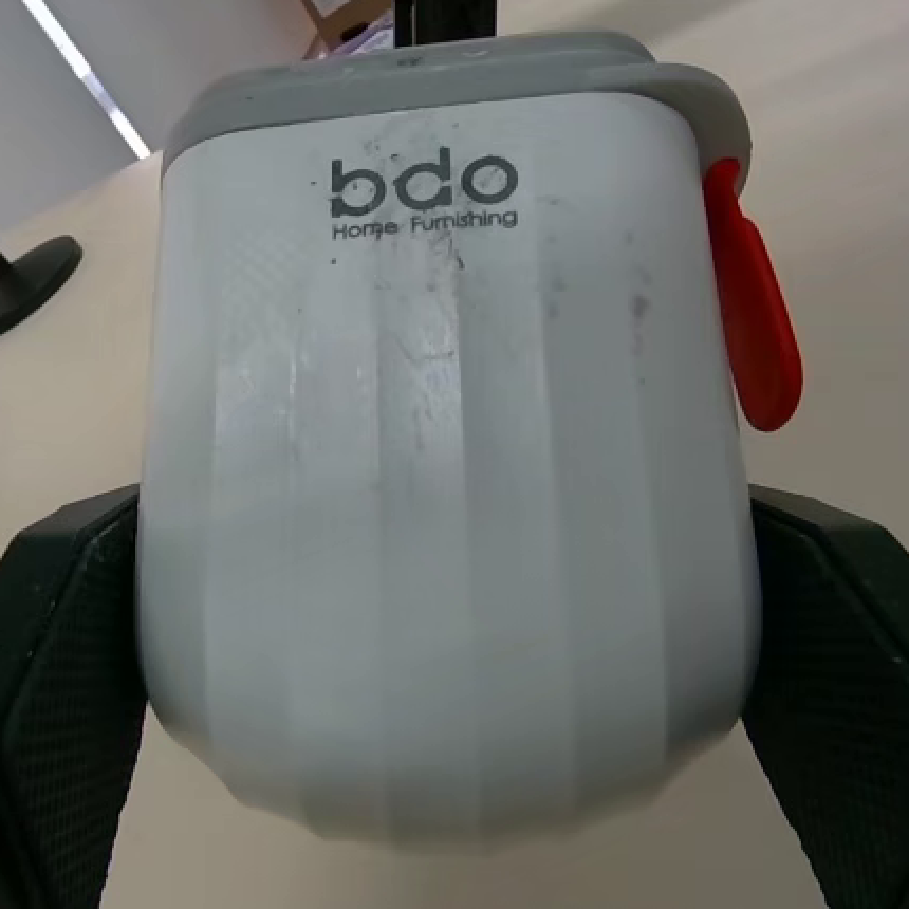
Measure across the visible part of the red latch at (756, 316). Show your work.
Actual size ≈ 3.2 cm
Endpoints: (725, 159), (778, 427)
Size in pixels = √((778 − 725)² + (427 − 159)²) = 273 px
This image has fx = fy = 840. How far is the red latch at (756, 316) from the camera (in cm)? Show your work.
Distance from the camera = focal length × actual size / size in pixels = 840 × 3.2 / 273 = 9.8 cm
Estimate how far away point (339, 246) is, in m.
0.083
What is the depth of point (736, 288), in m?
0.100
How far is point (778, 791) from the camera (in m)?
0.082
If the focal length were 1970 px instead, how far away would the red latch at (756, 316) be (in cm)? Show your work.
Distance from the camera = focal length × actual size / size in pixels = 1970 × 3.2 / 273 = 23.1 cm
